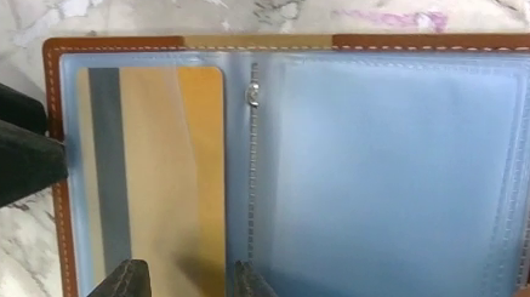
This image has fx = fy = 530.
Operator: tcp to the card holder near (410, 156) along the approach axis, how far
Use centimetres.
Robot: 0.6
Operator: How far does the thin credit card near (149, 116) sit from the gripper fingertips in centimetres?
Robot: 4.8
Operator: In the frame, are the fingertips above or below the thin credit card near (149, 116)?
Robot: below
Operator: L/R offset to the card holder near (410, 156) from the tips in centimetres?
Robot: right: 5.3
